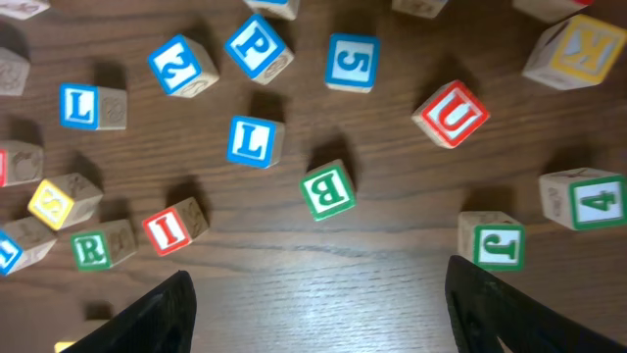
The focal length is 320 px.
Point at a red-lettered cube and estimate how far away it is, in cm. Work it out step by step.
Pixel: (452, 114)
Opposite edges: (432, 95), (469, 135)
Span in the image = sqrt((469 - 432)^2 + (135 - 95)^2) = 54 px
Real span ≈ 3.2 cm
Depth = focal length * real span / span in the image = 320 * 3.2 / 54 = 19.0 cm
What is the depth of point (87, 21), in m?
0.244
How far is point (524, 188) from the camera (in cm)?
22.0
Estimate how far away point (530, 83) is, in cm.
20.9
